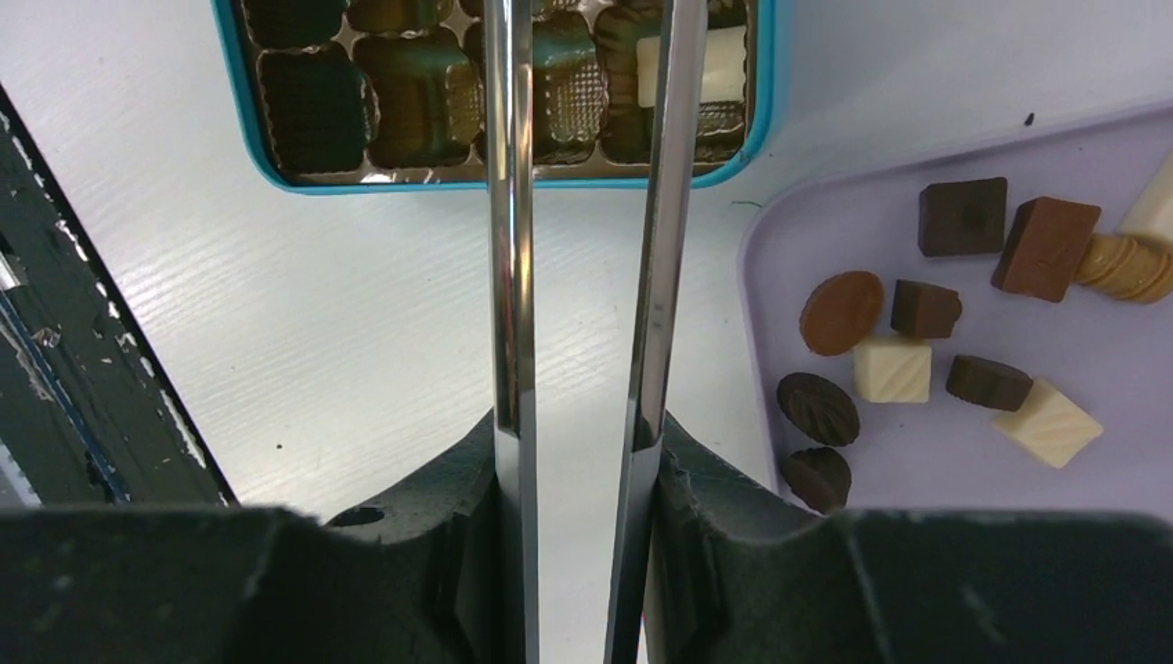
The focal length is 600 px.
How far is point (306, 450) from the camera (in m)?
0.311
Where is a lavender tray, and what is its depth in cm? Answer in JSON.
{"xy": [930, 457], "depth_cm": 25.2}
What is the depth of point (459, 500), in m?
0.080
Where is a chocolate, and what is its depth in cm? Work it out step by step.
Position in the image: (816, 404)
Edge pixels: (779, 382), (858, 435)
Size in pixels = sqrt((858 - 779)^2 + (435 - 382)^2) = 95 px
True size ≈ 3.7 cm
Distance from the camera = focal length * true size / size in pixels = 600 * 3.7 / 95 = 23.4 cm
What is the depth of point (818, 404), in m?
0.242
